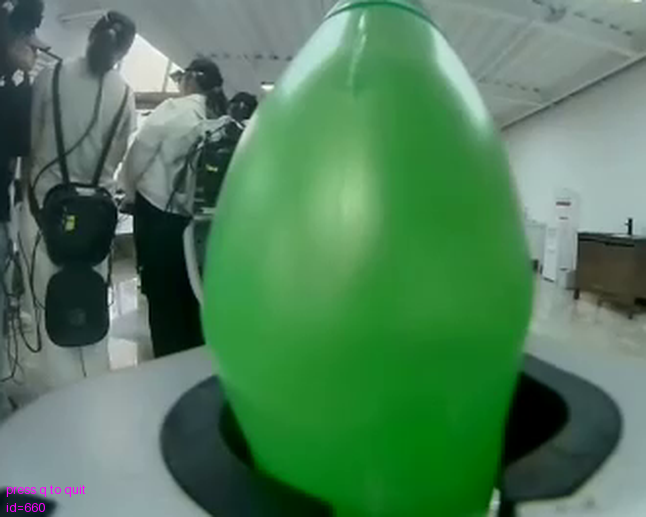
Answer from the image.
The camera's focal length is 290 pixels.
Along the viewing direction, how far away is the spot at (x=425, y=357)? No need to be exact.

about 5 centimeters

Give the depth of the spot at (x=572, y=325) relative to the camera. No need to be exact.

about 205 centimeters

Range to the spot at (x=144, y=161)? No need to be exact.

about 116 centimeters

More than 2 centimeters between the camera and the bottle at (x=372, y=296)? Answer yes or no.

yes

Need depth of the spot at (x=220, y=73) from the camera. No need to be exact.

about 125 centimeters

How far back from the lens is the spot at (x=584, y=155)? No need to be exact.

about 278 centimeters

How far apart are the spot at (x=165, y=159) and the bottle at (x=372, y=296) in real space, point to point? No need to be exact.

about 136 centimeters

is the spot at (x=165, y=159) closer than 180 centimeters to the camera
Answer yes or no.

yes

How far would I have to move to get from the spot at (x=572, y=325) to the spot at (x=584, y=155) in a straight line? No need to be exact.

about 244 centimeters

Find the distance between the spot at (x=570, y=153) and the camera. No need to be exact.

about 301 centimeters

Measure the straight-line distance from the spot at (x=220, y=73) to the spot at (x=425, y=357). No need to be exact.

about 158 centimeters

